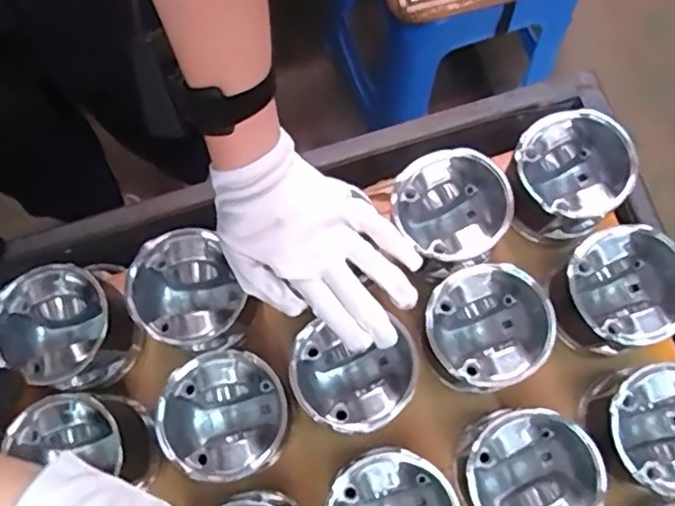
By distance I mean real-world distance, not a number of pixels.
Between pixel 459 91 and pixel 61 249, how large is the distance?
35.79 inches

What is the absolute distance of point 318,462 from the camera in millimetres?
522

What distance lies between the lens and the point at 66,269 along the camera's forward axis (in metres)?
0.488

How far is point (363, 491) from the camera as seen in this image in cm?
44.4

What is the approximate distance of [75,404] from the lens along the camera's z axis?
45.9 cm

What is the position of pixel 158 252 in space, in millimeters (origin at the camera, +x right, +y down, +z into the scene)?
(-143, -1, 500)

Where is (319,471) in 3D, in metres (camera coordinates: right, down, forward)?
(-0.015, 0.184, 0.519)

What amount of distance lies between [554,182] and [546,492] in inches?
10.04

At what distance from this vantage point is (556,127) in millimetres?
516

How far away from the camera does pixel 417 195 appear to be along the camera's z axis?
0.508 metres

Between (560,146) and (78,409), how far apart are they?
436 mm

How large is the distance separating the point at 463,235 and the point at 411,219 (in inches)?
2.27

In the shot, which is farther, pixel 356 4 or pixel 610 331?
pixel 356 4

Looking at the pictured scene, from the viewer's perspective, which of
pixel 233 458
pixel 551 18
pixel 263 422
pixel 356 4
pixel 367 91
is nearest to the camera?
pixel 233 458

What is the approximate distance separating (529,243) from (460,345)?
11.9cm

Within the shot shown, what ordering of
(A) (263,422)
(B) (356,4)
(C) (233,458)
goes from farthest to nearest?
(B) (356,4)
(A) (263,422)
(C) (233,458)

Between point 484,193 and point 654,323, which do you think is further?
point 484,193

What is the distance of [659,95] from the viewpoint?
135.2 centimetres

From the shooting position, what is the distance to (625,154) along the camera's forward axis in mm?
493

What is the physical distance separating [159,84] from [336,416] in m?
0.271

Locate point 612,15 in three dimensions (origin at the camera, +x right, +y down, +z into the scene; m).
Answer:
(0.646, -0.559, 1.469)

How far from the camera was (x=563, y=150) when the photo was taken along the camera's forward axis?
0.525 metres

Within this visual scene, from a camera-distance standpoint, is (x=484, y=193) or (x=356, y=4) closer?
(x=484, y=193)
